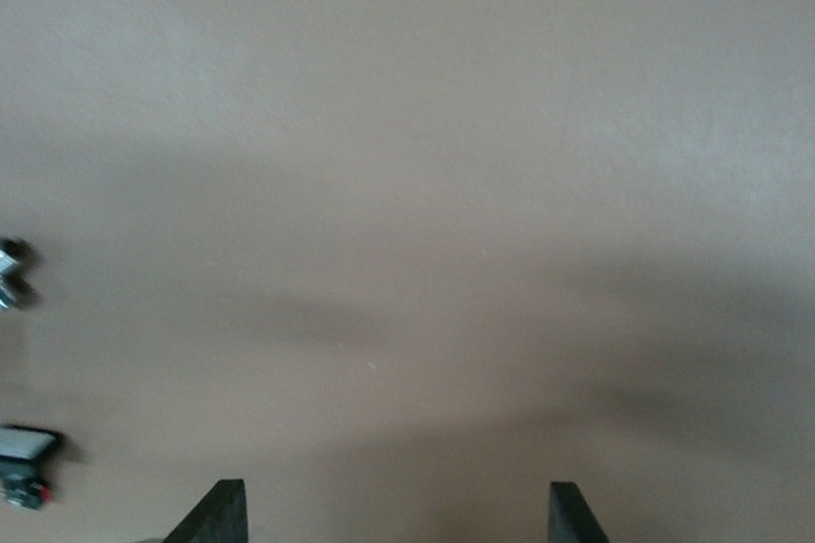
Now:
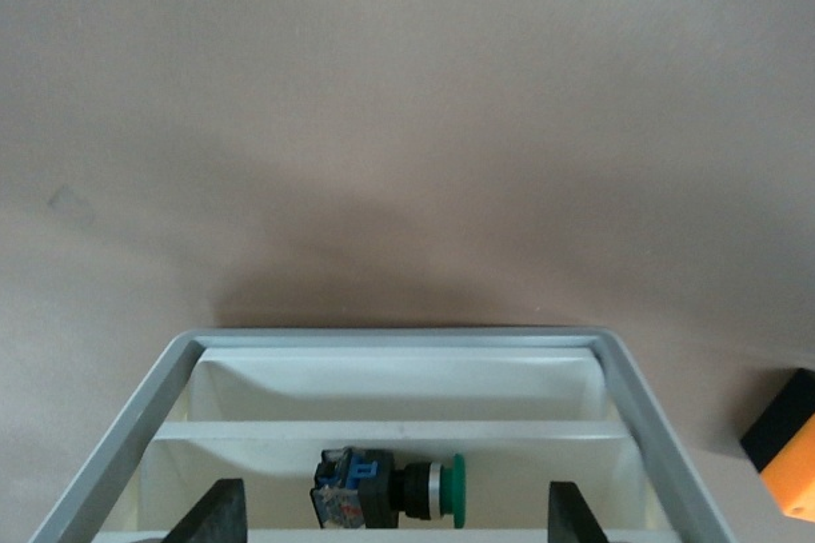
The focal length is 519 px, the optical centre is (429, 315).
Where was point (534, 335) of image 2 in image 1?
out of view
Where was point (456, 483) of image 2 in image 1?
out of view
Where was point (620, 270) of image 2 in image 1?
[689, 514]
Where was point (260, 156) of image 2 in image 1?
[403, 484]
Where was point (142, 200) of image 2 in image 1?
[316, 526]
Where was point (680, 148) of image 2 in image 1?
[710, 427]
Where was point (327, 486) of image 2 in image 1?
out of view
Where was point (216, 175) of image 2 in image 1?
[371, 501]
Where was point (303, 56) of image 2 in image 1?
[429, 419]
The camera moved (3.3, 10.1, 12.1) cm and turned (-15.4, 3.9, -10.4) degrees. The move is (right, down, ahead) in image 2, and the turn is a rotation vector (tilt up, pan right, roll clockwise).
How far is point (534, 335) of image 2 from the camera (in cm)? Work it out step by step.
In image 1: out of view, so can't triangulate
Depth ≈ 32.9 cm
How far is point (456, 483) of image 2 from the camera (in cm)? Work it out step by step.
In image 1: out of view, so can't triangulate
Depth ≈ 25.9 cm
